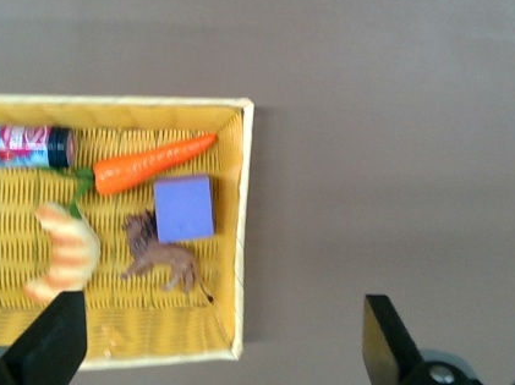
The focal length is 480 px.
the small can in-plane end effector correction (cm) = left 24.3, up 0.8
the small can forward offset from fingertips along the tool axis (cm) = 33.3
